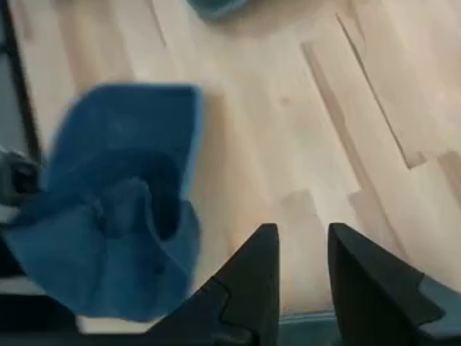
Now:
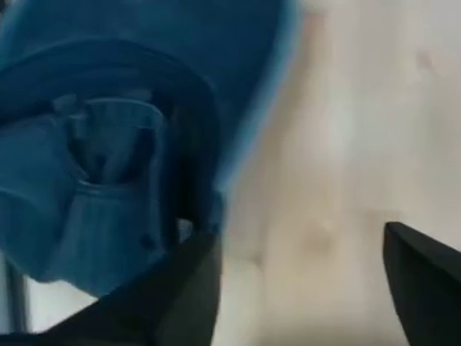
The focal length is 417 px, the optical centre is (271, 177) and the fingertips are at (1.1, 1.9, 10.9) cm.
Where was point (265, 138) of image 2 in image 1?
[203, 173]
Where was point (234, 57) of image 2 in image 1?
[180, 135]
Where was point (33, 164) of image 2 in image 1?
[76, 237]
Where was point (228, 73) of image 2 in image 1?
[179, 145]
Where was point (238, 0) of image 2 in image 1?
[175, 106]
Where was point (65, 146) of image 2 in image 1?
[93, 221]
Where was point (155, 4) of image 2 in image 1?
[128, 126]
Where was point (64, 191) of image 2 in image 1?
[98, 250]
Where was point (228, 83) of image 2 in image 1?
[180, 150]
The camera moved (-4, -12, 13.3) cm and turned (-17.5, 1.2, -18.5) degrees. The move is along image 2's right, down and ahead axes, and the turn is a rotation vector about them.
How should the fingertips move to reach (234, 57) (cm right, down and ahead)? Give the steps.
Same point in image 1: (180, 135)
Lens distortion: small
Corrected for the turn = (180, 135) rotated by (17.5, -1.2, 18.5) degrees = (204, -33)
Disparity in y = -33 - 57 = -90 px
Pixels from centre = -33 - 177 = -210 px
Depth = (focal length * move down - pixels from centre * move ahead) / disparity = (417 * (-12) - (-210) * 13.3) / (-90) = (-5004 - (-2793)) / (-90) = -2211 / (-90) = 24.6 cm
Right of the camera = (x - centre x) * depth / focal length = (234 - 271) * 24.6 / 417 = -2.2 cm
Down from the camera = (y - centre y) * depth / focal length = (57 - 177) * 24.6 / 417 = -7.1 cm
Offset = (right, down, depth) - fingertips = (-2.2, -7.1, 24.6) - (1.1, 1.9, 10.9) = (-3.3, -9.0, 13.7) cm
Between the fingers? no
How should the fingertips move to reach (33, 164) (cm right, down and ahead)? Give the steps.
Same point in image 1: (76, 237)
Lens distortion: small
Corrected for the turn = (76, 237) rotated by (17.5, -1.2, 18.5) degrees = (72, 41)
Disparity in y = 41 - 164 = -123 px
Pixels from centre = 41 - 177 = -136 px
Depth = (focal length * move down - pixels from centre * move ahead) / disparity = (417 * (-12) - (-136) * 13.3) / (-123) = (-5004 - (-1808.8)) / (-123) = -3195.2 / (-123) = 26.0 cm
Right of the camera = (x - centre x) * depth / focal length = (33 - 271) * 26.0 / 417 = -14.8 cm
Down from the camera = (y - centre y) * depth / focal length = (164 - 177) * 26.0 / 417 = -0.8 cm
Offset = (right, down, depth) - fingertips = (-14.8, -0.8, 26.0) - (1.1, 1.9, 10.9) = (-15.9, -2.7, 15.1) cm
Between the fingers? no
